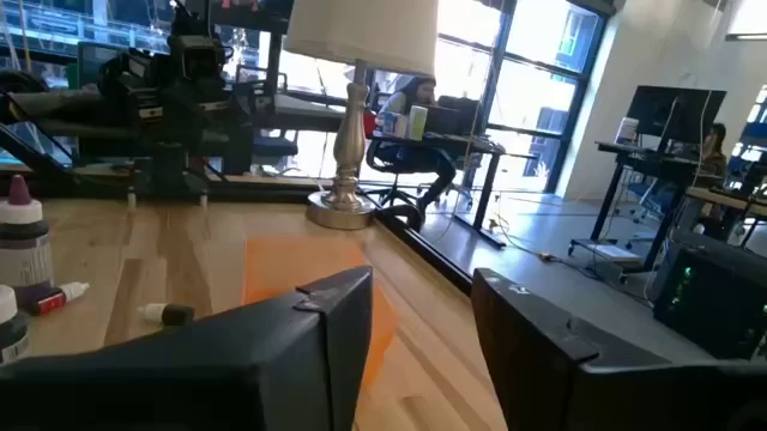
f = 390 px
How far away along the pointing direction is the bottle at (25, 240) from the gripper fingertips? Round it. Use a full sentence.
In the gripper's forward direction, the gap from the tips to the bottle at (25, 240) measures 0.21 metres.
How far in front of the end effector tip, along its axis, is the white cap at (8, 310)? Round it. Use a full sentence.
Looking down the gripper's axis, the fingertips are behind the white cap at (8, 310) by 0.10 metres.
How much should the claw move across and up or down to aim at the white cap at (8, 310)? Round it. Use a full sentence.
Getting the TCP in line with the white cap at (8, 310) takes 0.24 metres left and 0.08 metres down.
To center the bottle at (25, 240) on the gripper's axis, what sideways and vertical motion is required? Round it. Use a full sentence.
The sideways and vertical offset from the gripper's axis to the bottle at (25, 240) is 0.33 metres left and 0.08 metres down.
